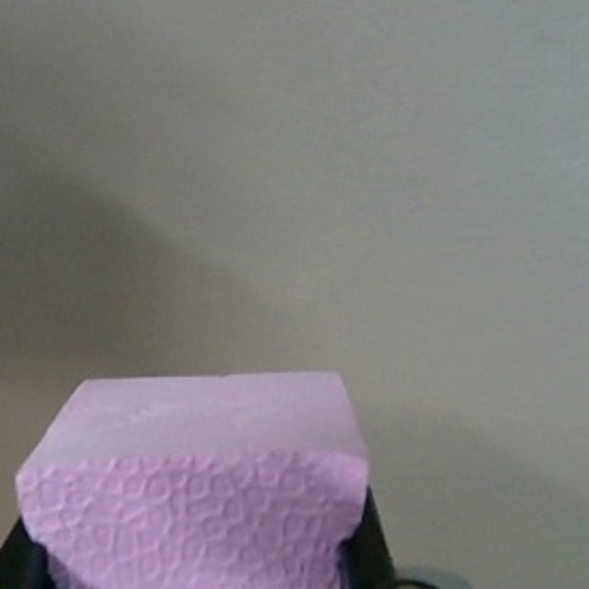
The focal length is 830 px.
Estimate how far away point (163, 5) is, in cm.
29.7
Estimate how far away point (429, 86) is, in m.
0.291
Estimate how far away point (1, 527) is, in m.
0.334
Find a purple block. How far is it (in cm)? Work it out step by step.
Location: (193, 504)
Opposite edges: (50, 551), (337, 551)
Apparent size = 337 - 50 = 287 px
Real size ≈ 4.5 cm
Distance from the camera = focal length * real size / apparent size = 830 * 4.5 / 287 = 13.0 cm
